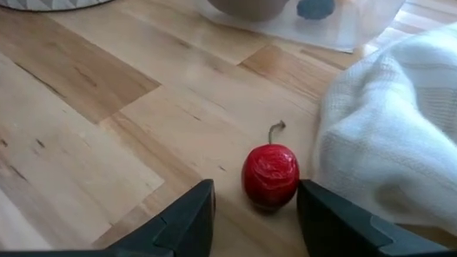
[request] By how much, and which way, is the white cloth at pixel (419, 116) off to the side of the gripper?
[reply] right by 4.9 cm
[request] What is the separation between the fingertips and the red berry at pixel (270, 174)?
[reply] 1.2 cm
